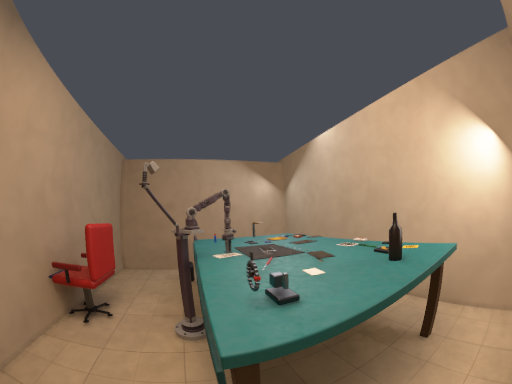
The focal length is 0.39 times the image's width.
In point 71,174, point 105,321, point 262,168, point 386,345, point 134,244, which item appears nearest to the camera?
point 386,345

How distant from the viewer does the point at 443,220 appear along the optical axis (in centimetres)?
132.2

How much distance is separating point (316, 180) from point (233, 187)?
1.811m

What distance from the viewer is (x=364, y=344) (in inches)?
40.76

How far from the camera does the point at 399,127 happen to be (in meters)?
1.814

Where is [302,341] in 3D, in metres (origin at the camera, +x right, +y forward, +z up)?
(0.118, 0.393, -0.380)

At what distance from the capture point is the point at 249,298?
0.685 m

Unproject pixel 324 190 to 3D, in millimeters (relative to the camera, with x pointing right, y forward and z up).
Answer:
(1183, 3280, 26)

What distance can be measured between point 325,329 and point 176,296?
2.475 meters

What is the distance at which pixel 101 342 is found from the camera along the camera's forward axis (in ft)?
3.083

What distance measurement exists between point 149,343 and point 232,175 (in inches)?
143.13

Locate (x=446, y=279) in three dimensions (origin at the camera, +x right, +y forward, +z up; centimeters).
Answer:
(191.2, 118.1, -87.8)

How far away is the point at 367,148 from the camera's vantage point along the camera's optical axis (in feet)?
7.674

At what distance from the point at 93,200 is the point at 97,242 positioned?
1.338 metres

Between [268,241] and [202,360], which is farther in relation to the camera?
[268,241]

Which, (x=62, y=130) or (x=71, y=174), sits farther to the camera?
(x=71, y=174)

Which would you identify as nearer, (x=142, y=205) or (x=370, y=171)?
(x=370, y=171)

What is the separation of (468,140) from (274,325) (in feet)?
7.098

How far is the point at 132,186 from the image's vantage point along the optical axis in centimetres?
361.3

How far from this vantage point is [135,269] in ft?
11.133

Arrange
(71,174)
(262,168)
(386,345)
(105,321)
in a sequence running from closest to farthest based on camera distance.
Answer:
(386,345) < (105,321) < (71,174) < (262,168)

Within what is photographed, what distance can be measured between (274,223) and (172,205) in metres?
2.313

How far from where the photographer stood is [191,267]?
296.0cm
